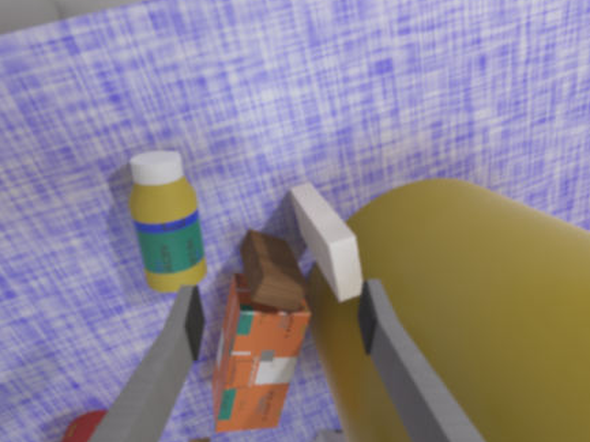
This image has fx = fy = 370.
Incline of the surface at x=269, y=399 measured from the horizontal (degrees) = 0°
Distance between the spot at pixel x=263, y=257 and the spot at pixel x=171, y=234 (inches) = 2.5 in
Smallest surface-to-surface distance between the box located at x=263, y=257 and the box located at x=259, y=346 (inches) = 0.6 in
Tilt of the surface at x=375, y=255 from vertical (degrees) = 3°
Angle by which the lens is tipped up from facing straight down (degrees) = 30°
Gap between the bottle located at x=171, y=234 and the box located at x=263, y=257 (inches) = 1.0 in
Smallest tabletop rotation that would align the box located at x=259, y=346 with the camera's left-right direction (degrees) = 77°
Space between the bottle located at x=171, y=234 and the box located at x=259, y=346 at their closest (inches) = 1.1 in
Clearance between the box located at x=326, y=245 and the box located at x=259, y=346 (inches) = 1.6 in
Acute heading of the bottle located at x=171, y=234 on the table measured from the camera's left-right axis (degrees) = 89°
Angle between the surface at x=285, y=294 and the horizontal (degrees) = 0°
